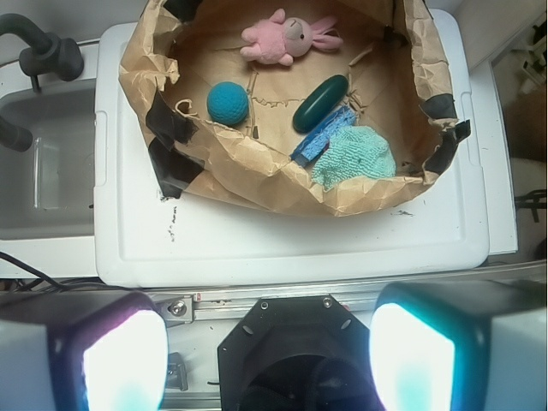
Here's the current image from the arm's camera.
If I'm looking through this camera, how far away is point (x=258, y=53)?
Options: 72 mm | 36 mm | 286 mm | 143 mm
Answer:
286 mm
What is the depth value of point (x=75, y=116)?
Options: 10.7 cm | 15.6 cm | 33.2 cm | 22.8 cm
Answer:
33.2 cm
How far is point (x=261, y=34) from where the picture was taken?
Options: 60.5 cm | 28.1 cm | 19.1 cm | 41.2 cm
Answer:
28.1 cm
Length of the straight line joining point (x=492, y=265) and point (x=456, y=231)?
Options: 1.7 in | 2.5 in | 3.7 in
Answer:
2.5 in
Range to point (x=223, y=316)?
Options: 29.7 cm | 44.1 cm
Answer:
29.7 cm
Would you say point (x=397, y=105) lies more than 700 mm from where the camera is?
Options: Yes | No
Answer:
No
